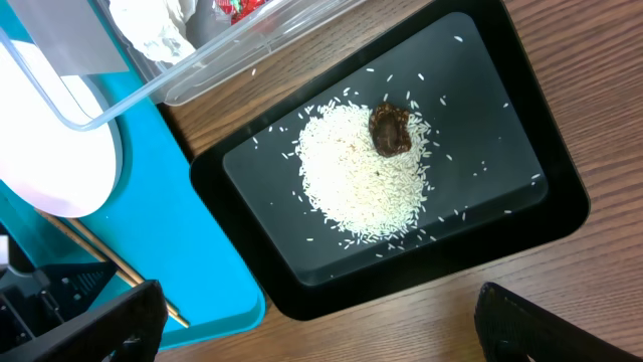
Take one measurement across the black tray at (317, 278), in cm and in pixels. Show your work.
Physical span ≈ 19.4 cm
Edges: (335, 65), (429, 279)
Span in pixels = √((429 − 335)² + (279 − 65)²) = 234 px
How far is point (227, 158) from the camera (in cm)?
31.6
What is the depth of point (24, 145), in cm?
36.7
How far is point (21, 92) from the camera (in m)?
0.34
